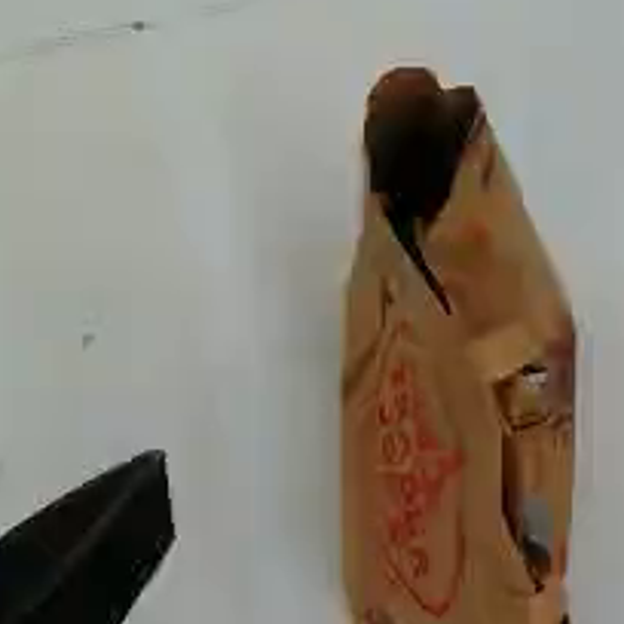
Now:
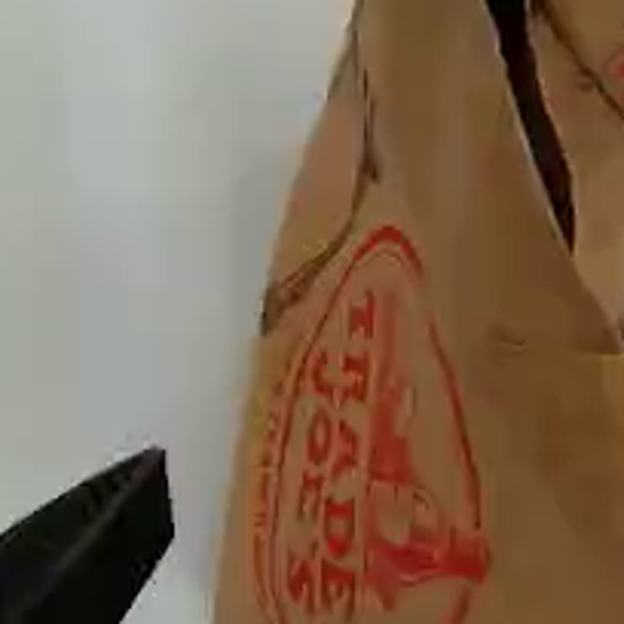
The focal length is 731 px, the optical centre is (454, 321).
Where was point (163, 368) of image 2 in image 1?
[282, 446]
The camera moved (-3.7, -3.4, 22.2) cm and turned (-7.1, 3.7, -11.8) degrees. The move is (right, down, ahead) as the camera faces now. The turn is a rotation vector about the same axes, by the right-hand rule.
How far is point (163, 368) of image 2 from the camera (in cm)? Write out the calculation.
In image 1: (282, 446)
Lens distortion: small
With the camera's turn undone = (282, 446) rotated by (7.1, -3.7, 11.8) degrees = (221, 313)
Disparity in x = 221 - 163 = 58 px
Pixels from centre = 221 - 454 = -233 px
Depth = (focal length · move right - pixels from centre · move ahead) / disparity = (731 · (-3.7) - (-233) · 22.2) / 58 = (-2704.7 - (-5172.6)) / 58 = 2467.9 / 58 = 42.6 cm
